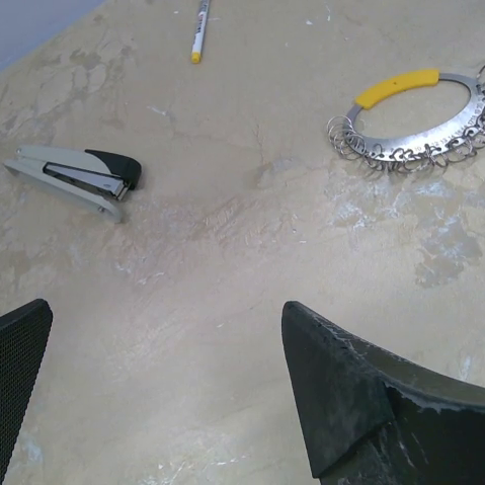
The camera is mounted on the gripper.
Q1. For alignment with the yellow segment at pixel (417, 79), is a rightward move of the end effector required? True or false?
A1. True.

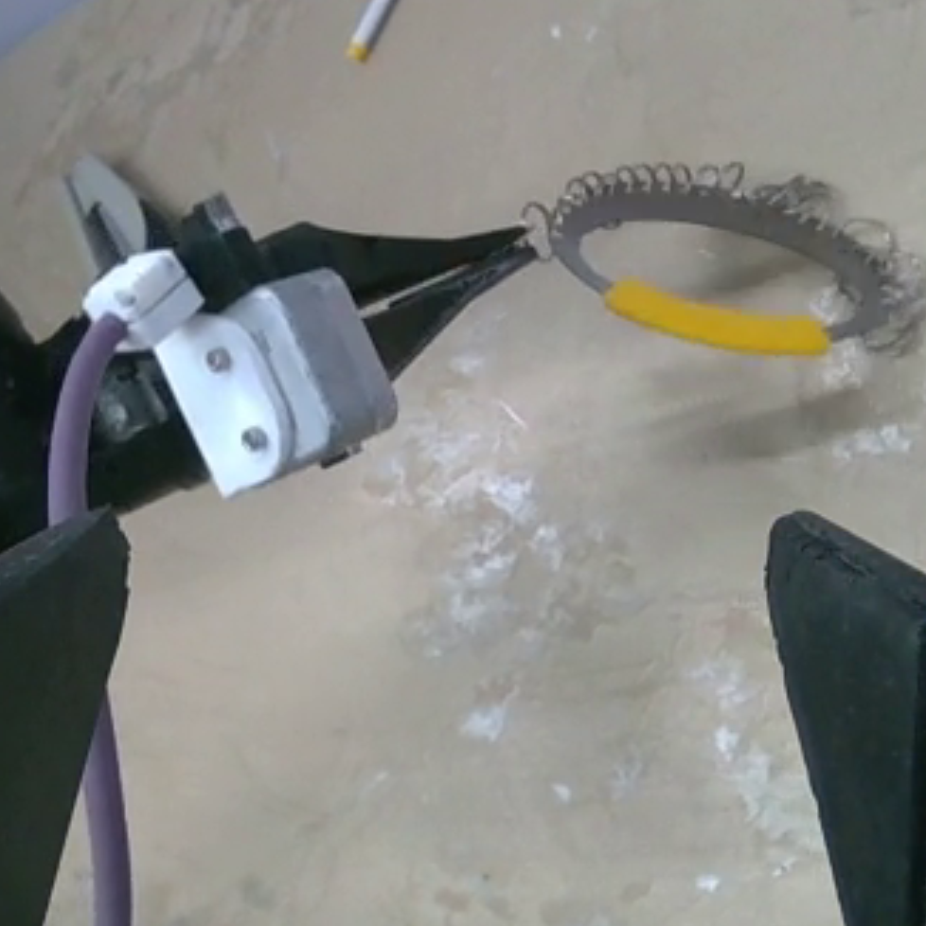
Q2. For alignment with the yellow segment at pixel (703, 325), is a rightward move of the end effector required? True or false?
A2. True.

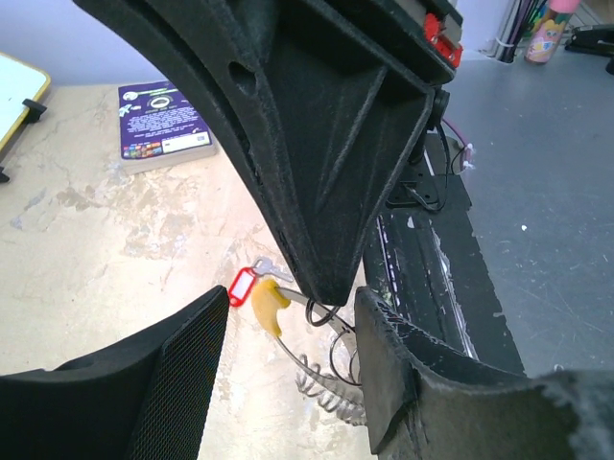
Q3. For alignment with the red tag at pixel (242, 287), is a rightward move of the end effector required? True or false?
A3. False.

